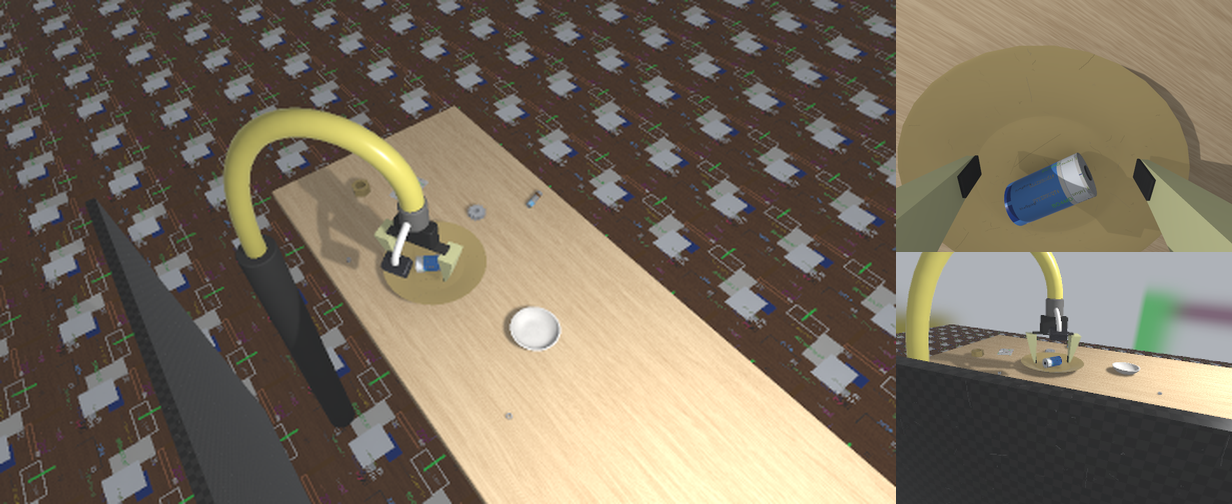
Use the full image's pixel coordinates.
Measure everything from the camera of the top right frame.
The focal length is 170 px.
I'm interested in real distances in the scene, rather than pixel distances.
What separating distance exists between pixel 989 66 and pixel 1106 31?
0.074 meters

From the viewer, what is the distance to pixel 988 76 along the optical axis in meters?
0.103

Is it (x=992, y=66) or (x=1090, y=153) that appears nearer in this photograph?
(x=992, y=66)

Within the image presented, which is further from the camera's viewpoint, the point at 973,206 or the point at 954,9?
the point at 973,206

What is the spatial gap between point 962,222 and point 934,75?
0.128m

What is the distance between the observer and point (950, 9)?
104 mm

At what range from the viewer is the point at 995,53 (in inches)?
3.74

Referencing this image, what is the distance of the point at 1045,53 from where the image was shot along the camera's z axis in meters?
0.096

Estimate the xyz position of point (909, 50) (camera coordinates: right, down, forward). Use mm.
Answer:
(-101, -49, 113)

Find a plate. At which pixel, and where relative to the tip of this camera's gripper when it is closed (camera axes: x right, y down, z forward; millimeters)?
(1036, 130), offset (-17, -24, 15)

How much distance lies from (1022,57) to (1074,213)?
0.143 metres

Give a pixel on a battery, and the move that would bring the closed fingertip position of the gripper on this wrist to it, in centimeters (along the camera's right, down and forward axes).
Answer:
(1049,190), offset (-0.6, 1.6, -0.1)

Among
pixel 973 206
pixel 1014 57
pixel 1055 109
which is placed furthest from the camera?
pixel 973 206

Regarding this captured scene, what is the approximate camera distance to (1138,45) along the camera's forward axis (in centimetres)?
11.2

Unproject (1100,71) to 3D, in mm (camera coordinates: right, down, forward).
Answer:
(21, -32, 101)

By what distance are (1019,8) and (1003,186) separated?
135 millimetres

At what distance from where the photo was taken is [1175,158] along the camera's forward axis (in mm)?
125

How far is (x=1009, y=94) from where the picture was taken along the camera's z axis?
11.3 cm

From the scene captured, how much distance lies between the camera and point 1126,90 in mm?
106
